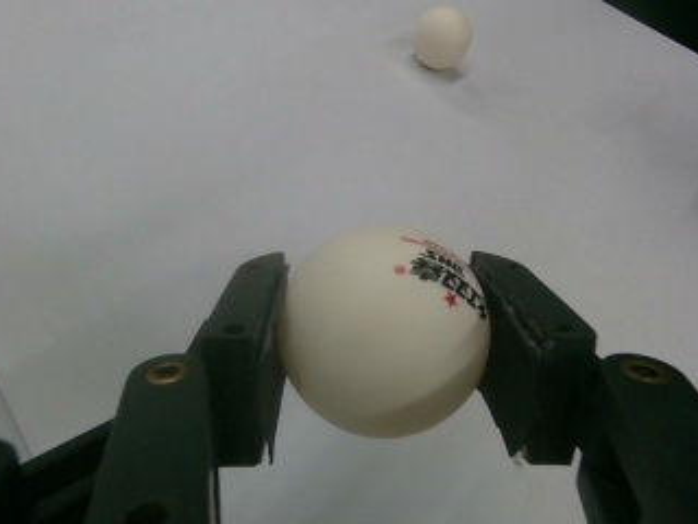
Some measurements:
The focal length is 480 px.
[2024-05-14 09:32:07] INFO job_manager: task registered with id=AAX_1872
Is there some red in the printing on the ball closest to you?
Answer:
Yes, the printing includes red marks, such as a small red star.
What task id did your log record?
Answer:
AAX_1872
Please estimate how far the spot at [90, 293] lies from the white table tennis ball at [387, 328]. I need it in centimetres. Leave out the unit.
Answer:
15.9
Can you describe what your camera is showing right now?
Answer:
My two dark gripper fingers are on either side of a white ball with black and red printing on it. Another white ball sits farther away on a pale, plain surface. There is a dark area in the top right corner.
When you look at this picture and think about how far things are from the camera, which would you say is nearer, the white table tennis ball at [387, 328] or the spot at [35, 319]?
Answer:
white table tennis ball at [387, 328]
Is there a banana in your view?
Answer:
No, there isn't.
